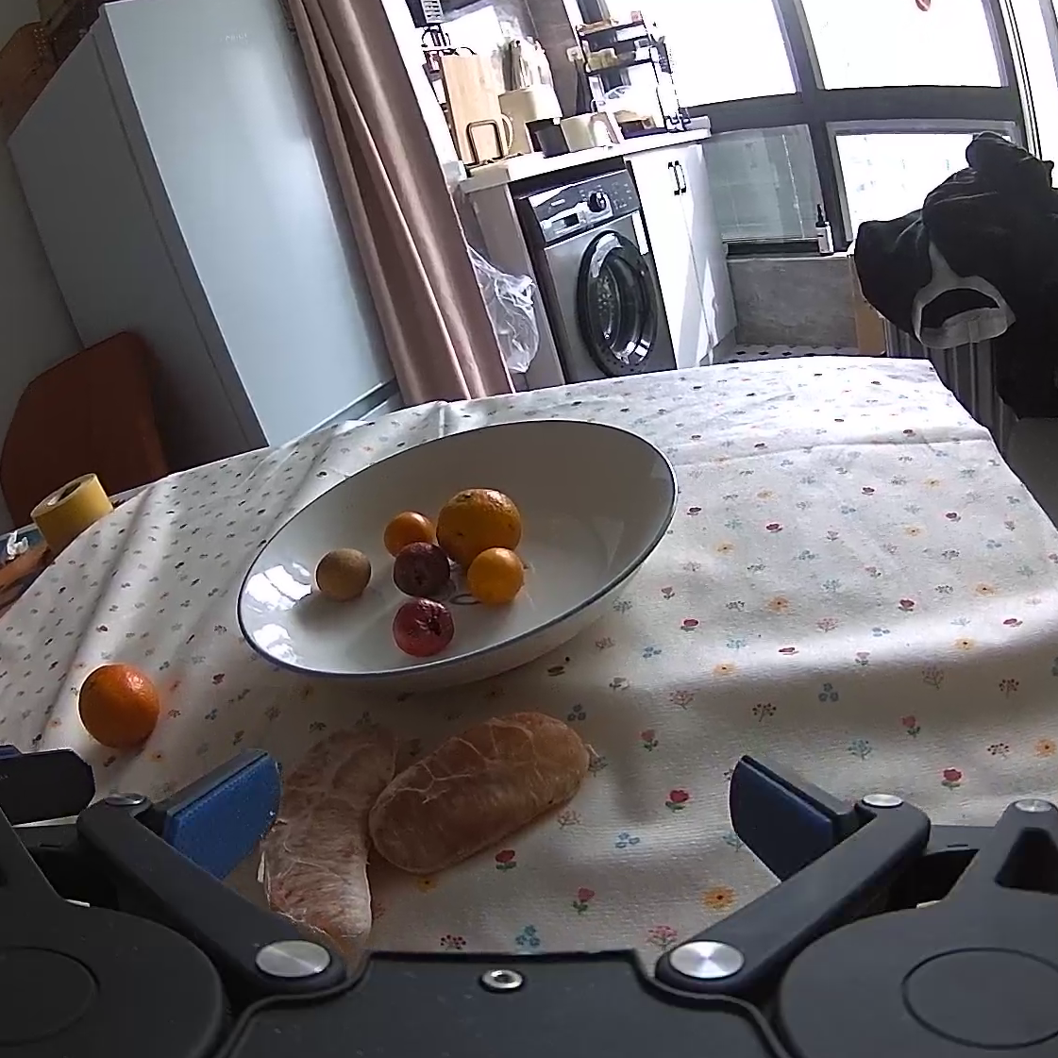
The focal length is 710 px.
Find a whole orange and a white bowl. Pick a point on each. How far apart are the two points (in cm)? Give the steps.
Whole orange: pixel (116, 699), depth ≈ 29.5 cm
White bowl: pixel (594, 491), depth ≈ 34.6 cm
Offset in the image plane ≈ 24.9 cm
Depth offset = 34.6 − 29.5 = 5.1 cm
Distance = √(offset in the image plane² + depth offset²) = √(24.9² + 5.1²) = 25.4 cm
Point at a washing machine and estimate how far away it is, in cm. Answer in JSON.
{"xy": [583, 231], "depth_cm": 170.1}
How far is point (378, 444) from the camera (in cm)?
54.1
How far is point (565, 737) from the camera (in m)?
0.23
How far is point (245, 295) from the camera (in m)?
1.03
